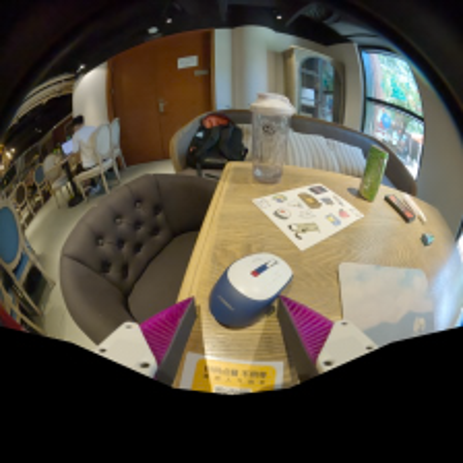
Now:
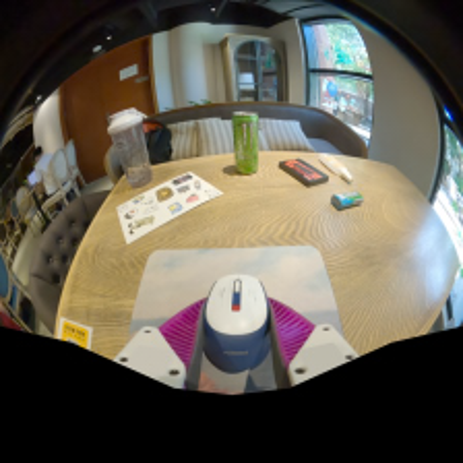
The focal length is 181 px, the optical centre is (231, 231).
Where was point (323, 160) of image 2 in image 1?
[406, 199]
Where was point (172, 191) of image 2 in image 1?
[317, 200]
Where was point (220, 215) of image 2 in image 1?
[373, 237]
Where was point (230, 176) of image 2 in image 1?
[358, 199]
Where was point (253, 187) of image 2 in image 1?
[379, 214]
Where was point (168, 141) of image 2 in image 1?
[240, 140]
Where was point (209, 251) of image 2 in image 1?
[381, 267]
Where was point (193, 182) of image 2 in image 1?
[332, 196]
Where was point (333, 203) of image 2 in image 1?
[422, 240]
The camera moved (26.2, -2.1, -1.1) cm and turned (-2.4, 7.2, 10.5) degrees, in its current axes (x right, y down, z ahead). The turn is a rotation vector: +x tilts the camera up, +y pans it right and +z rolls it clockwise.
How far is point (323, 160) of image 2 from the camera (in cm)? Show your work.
Same point in image 1: (406, 199)
Lens distortion: too large to triangulate
Depth by eye: about 47.4 cm
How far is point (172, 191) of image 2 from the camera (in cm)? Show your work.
Same point in image 1: (317, 200)
Lens distortion: too large to triangulate
Depth by eye: about 39.4 cm
